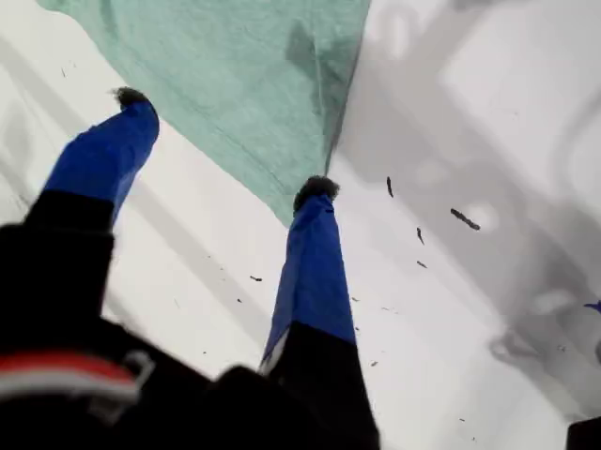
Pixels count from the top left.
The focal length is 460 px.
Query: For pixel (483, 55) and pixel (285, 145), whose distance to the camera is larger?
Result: pixel (285, 145)
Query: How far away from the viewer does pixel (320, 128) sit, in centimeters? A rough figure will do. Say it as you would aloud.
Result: twenty-four centimetres
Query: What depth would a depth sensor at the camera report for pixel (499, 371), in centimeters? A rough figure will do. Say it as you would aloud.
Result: twenty-four centimetres
